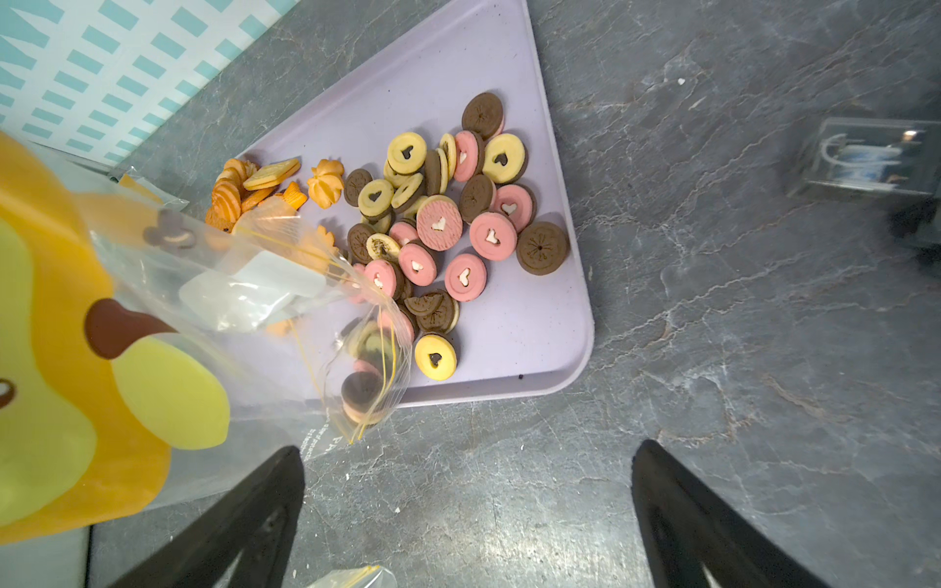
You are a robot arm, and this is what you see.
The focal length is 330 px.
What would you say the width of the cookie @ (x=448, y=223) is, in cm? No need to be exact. 3
